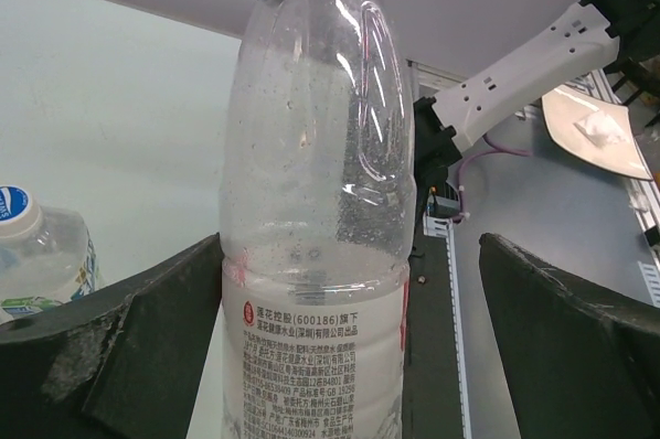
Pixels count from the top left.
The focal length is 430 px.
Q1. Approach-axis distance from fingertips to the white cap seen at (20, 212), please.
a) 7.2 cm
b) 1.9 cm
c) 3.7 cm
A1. a

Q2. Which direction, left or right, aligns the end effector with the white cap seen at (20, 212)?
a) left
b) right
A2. a

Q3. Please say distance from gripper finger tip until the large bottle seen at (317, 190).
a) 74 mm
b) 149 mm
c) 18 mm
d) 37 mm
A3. d

